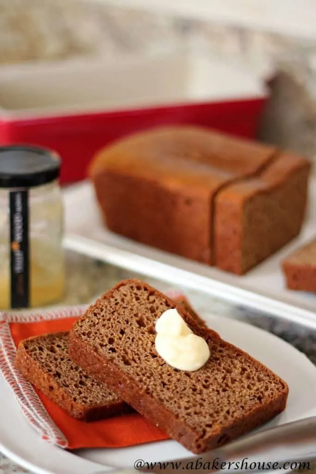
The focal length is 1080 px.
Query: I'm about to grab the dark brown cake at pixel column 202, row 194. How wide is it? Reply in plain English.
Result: Just about 9.1 centimeters.
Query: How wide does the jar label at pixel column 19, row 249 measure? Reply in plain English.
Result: 1.1 centimeters wide.
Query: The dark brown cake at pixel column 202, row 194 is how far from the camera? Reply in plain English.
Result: That's 72.8 centimeters.
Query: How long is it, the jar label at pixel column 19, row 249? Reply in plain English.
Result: My estimate is 7.3 centimeters.
